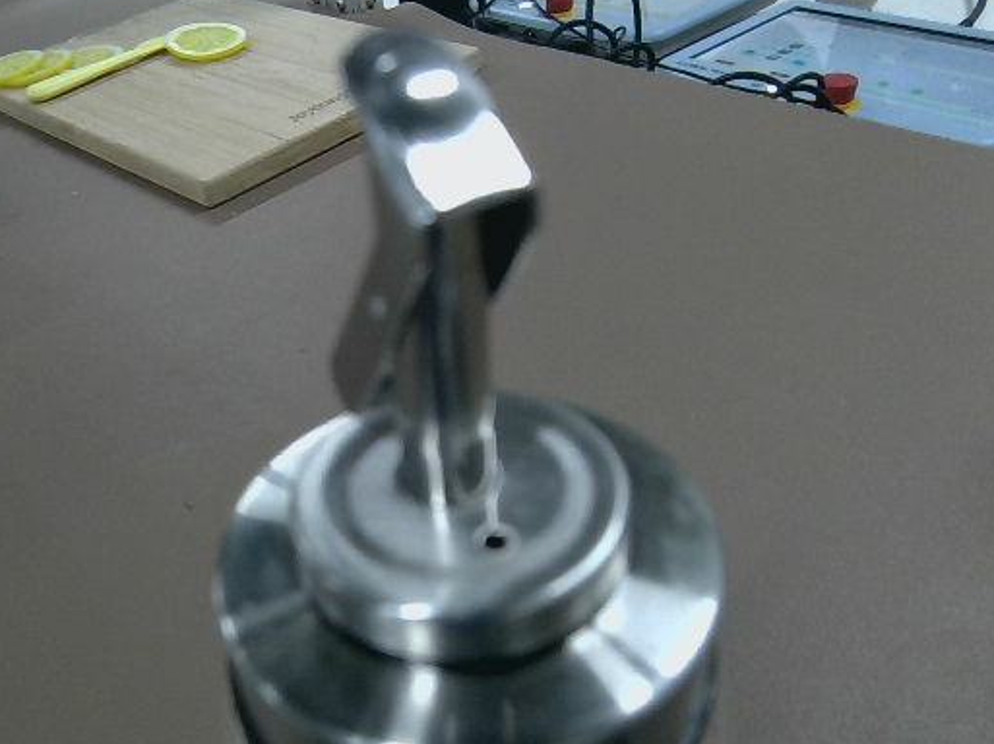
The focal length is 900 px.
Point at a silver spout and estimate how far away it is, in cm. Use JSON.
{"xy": [452, 177], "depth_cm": 14.8}
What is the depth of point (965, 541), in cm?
28.4
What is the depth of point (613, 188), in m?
0.482
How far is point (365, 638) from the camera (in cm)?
16.7
